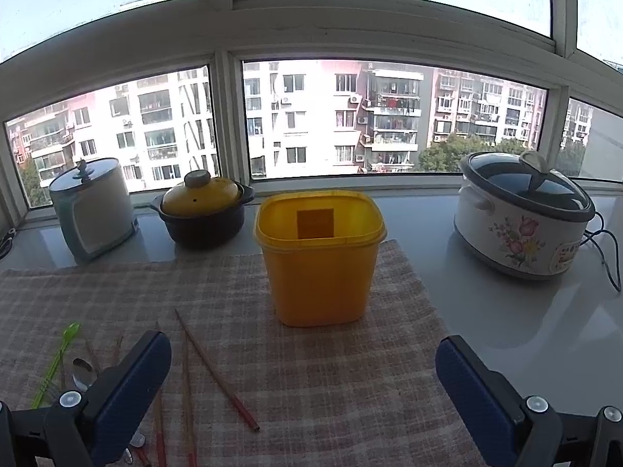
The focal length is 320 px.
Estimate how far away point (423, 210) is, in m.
0.661
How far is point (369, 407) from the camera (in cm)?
30.1
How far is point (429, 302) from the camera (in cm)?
42.2
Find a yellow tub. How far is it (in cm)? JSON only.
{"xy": [319, 241], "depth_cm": 31.8}
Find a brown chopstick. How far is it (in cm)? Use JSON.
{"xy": [226, 388], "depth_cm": 32.3}
